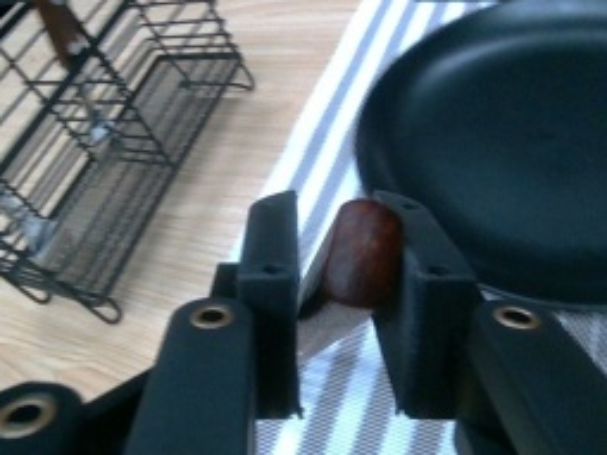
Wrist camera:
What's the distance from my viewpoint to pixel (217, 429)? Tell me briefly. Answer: The estimated depth of pixel (217, 429) from the camera is 51 millimetres.
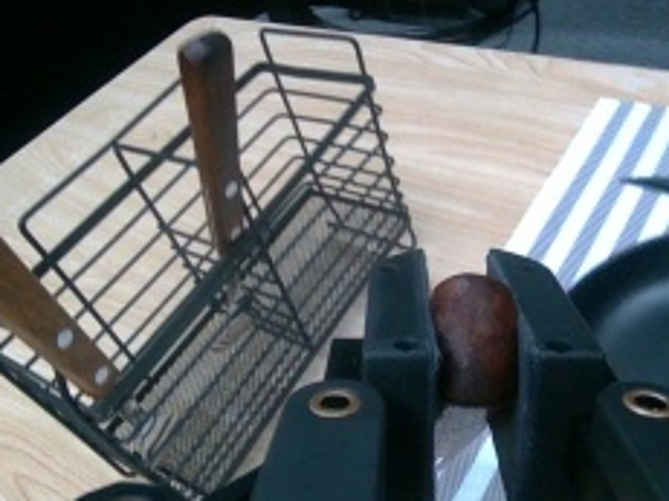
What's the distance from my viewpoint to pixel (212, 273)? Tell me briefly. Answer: The estimated depth of pixel (212, 273) from the camera is 255 millimetres.
